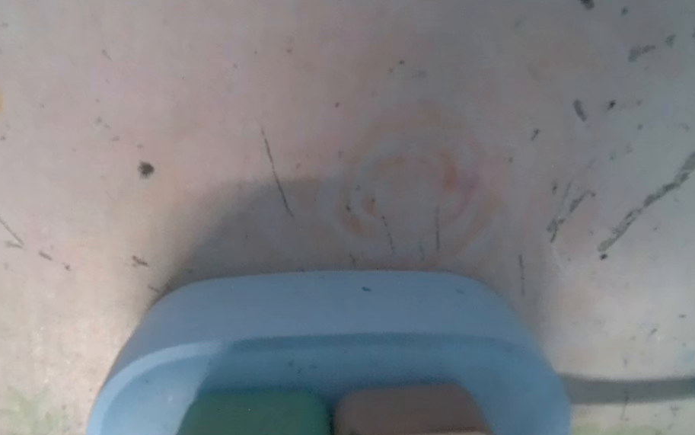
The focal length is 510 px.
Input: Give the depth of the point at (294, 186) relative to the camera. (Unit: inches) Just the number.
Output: 4
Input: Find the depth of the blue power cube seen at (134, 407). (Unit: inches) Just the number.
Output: 4
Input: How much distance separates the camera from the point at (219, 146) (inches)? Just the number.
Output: 4
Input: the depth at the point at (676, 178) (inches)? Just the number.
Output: 5
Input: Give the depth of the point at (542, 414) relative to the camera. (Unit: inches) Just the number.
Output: 4
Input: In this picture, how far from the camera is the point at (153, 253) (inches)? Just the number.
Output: 5
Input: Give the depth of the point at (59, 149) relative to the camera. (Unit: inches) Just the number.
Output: 4
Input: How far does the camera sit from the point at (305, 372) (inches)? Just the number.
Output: 4
